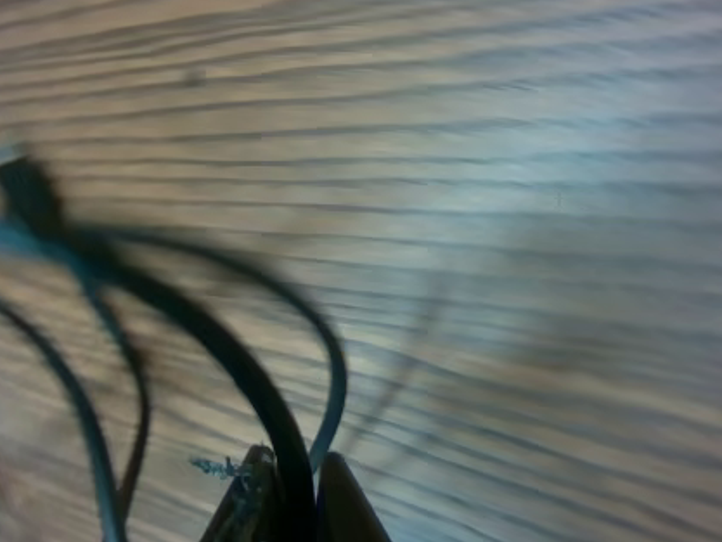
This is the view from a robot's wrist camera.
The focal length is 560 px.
Q1. Compare the depth of pixel (397, 160) and pixel (26, 232). Which is farther?
A1. pixel (26, 232)

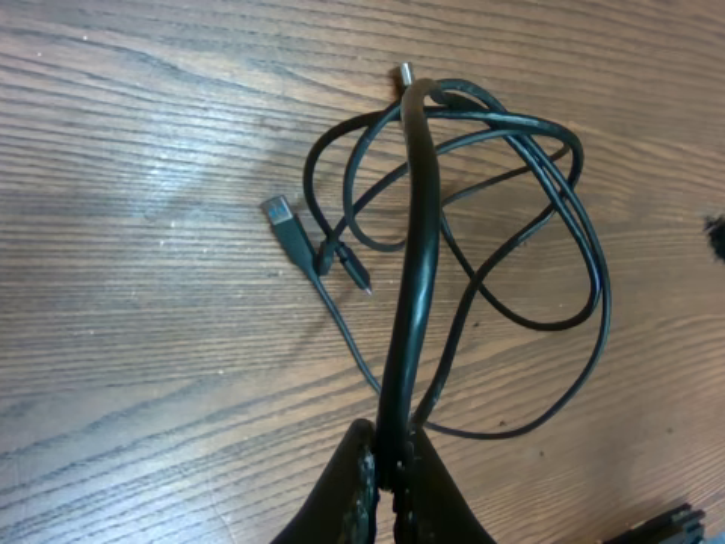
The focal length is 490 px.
Q2. Compare the depth of pixel (342, 494) and pixel (189, 174). Which is farther?
A2. pixel (189, 174)

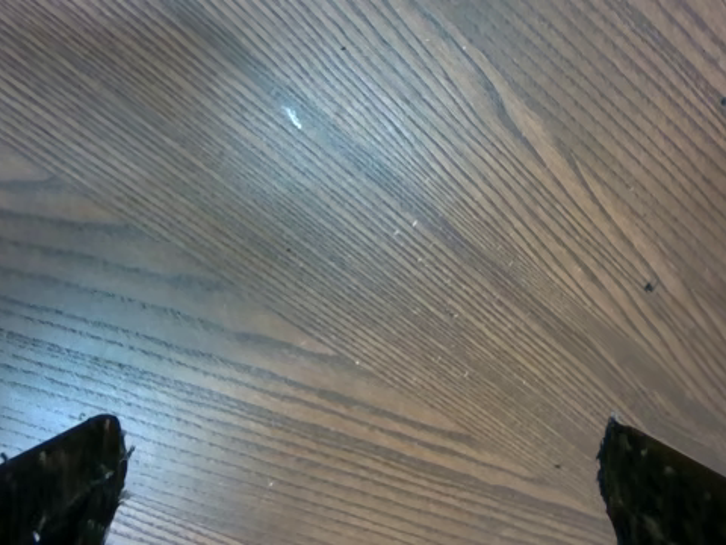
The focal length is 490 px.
Q3. Compare the depth of pixel (598, 500) and pixel (310, 224). Which is farther?
A3. pixel (598, 500)

